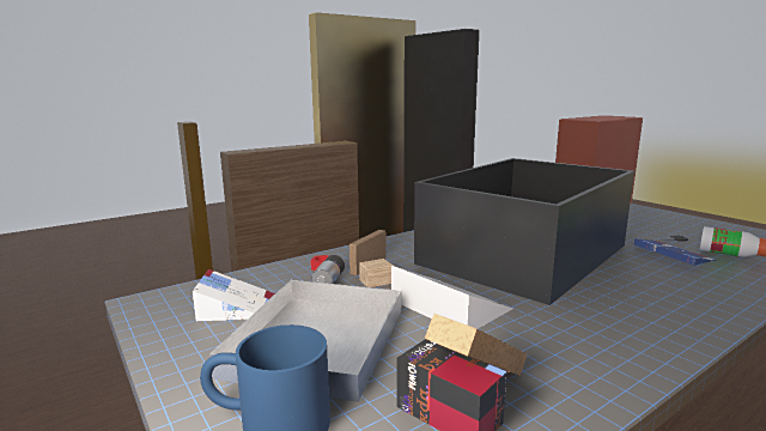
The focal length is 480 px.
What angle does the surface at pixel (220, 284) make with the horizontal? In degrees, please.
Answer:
25
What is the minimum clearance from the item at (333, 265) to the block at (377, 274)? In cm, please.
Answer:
2.8
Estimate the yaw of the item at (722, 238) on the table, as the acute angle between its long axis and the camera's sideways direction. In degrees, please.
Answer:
35
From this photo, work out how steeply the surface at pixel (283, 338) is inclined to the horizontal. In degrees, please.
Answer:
90
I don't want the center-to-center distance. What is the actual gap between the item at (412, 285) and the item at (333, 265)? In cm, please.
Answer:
9.0
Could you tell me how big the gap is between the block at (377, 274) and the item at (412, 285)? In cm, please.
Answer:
4.0
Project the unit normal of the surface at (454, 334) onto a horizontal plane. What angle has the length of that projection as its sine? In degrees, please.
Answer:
55
